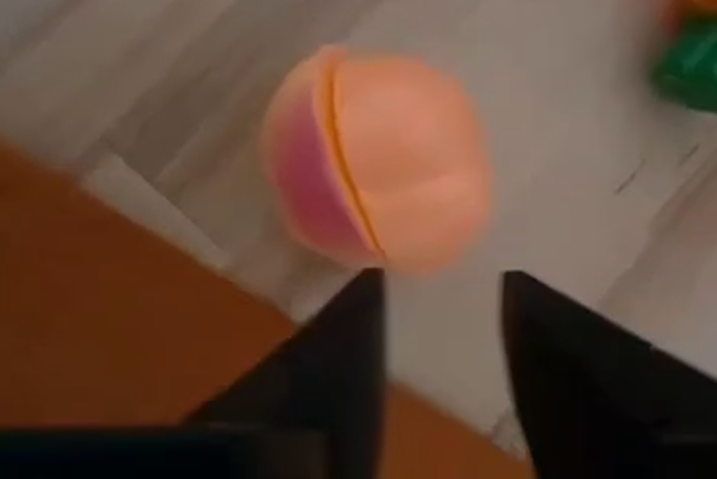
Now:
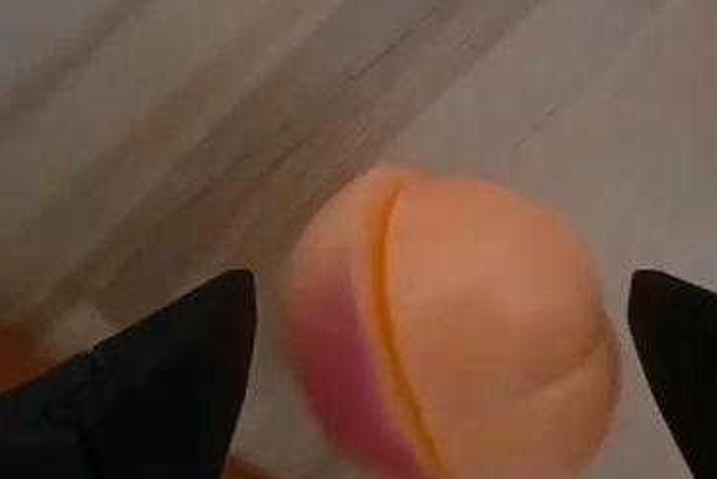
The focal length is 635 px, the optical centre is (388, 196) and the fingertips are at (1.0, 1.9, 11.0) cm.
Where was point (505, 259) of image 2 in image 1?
[410, 99]
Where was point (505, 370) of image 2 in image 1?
[412, 171]
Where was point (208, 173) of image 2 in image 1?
[205, 60]
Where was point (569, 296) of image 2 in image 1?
[458, 126]
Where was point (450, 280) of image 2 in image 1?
[375, 111]
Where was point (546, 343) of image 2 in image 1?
[437, 153]
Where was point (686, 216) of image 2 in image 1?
[557, 101]
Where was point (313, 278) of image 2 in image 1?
[285, 107]
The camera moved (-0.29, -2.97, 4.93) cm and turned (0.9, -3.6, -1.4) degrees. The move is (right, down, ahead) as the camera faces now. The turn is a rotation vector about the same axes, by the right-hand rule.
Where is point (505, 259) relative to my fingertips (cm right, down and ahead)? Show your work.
Same point in image 1: (410, 99)
Lens distortion: small
Corrected for the turn = (410, 99) rotated by (-0.9, 3.6, 1.4) degrees = (452, 110)
Shift in y = 110 - 259 = -149 px
Pixels from centre = 110 - 196 = -86 px
Depth = (focal length * move down - pixels from centre * move ahead) / shift = (635 * (-2.97) - (-86) * 4.93) / (-149) = (-1885.95 - (-423.98)) / (-149) = -1461.97 / (-149) = 9.8 cm
Right of the camera = (x - centre x) * depth / focal length = (505 - 388) * 9.8 / 635 = 1.8 cm
Down from the camera = (y - centre y) * depth / focal length = (259 - 196) * 9.8 / 635 = 1.0 cm
Offset = (right, down, depth) - fingertips = (1.8, 1.0, 9.8) - (1.0, 1.9, 11.0) = (0.8, -0.9, -1.2) cm
Is that point where the fingertips would close? maybe
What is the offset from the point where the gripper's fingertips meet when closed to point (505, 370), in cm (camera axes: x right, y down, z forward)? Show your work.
Same point in image 1: (412, 171)
Lens distortion: small
Corrected for the turn = (412, 171) rotated by (-0.9, 3.6, 1.4) degrees = (453, 182)
Shift in y = 182 - 370 = -188 px
Pixels from centre = 182 - 196 = -14 px
Depth = (focal length * move down - pixels from centre * move ahead) / shift = (635 * (-2.97) - (-14) * 4.93) / (-188) = (-1885.95 - (-69.02)) / (-188) = -1816.93 / (-188) = 9.7 cm
Right of the camera = (x - centre x) * depth / focal length = (505 - 388) * 9.7 / 635 = 1.8 cm
Down from the camera = (y - centre y) * depth / focal length = (370 - 196) * 9.7 / 635 = 2.7 cm
Offset = (right, down, depth) - fingertips = (1.8, 2.7, 9.7) - (1.0, 1.9, 11.0) = (0.8, 0.8, -1.3) cm
Is that point where the fingertips would close? yes
